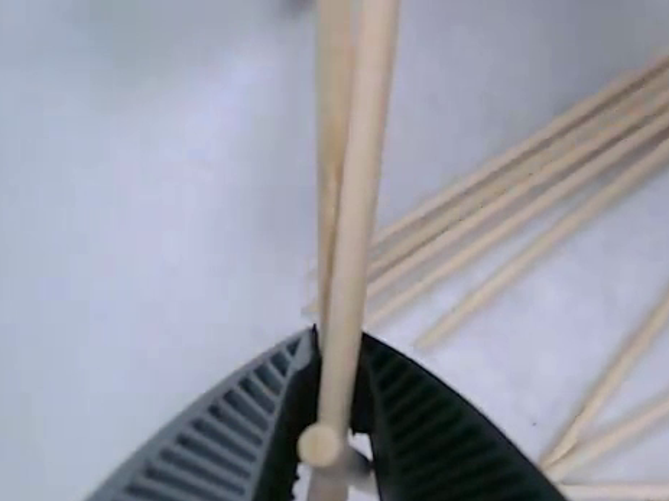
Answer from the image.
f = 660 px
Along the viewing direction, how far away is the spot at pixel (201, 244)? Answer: 27.6 cm
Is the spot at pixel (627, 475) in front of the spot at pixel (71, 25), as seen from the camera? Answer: yes
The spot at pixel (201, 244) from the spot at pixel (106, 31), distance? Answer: 10.3 cm
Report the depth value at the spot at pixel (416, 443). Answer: 10.2 cm
